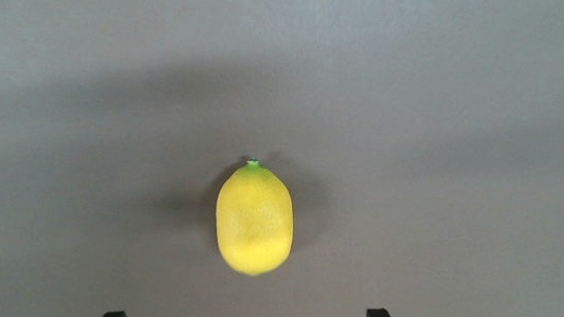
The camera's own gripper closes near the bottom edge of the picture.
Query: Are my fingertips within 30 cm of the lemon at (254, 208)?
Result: Yes
